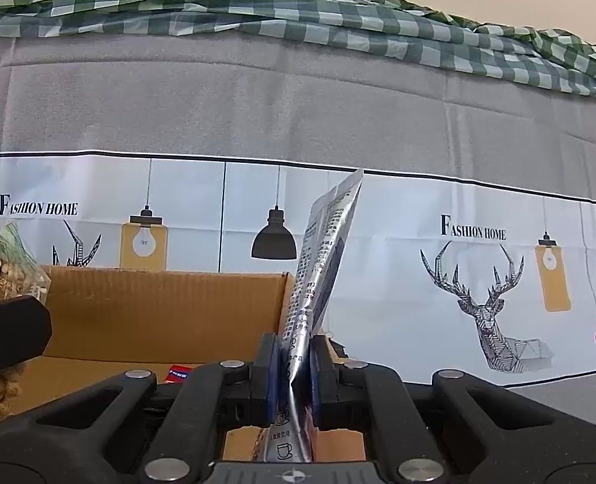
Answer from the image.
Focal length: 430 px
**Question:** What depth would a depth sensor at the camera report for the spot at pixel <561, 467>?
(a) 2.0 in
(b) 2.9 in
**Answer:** (a)

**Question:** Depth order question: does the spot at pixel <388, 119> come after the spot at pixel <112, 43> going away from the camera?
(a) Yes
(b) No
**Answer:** (a)

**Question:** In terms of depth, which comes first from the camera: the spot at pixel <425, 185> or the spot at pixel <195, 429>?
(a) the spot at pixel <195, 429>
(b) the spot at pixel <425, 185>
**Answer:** (a)

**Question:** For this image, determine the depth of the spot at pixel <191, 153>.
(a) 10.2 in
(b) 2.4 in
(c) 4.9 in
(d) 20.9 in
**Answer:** (d)

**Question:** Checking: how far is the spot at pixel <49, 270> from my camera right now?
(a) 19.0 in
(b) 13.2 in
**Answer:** (b)

